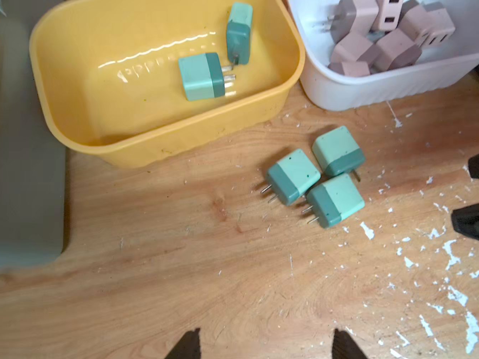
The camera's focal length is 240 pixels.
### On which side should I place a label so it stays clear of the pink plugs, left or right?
left

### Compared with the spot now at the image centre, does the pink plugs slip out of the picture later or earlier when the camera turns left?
earlier

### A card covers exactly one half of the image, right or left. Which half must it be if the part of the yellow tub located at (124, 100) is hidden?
left

